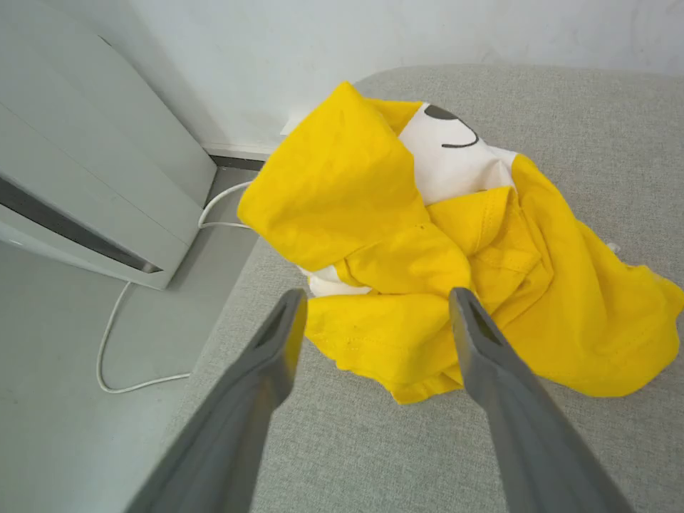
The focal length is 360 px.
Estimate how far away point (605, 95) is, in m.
0.30
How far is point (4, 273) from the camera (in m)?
0.90
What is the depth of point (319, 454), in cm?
19.8
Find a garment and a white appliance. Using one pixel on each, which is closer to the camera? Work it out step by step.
Garment: pixel (337, 177), depth ≈ 17.0 cm
White appliance: pixel (45, 164), depth ≈ 49.8 cm
Depths: 17.0 < 49.8
Closer: garment
